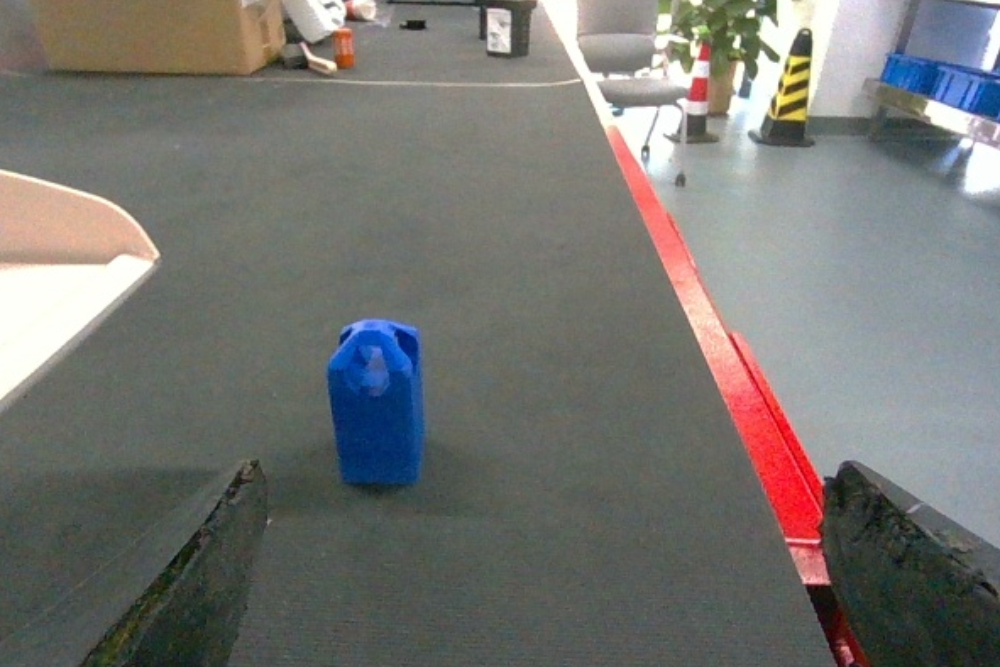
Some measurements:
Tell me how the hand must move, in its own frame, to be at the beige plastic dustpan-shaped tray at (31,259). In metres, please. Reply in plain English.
The hand-frame displacement from the fingertips to the beige plastic dustpan-shaped tray at (31,259) is 0.244 metres left, 0.072 metres down and 0.241 metres forward.
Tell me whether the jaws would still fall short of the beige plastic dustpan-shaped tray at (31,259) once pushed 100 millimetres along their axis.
yes
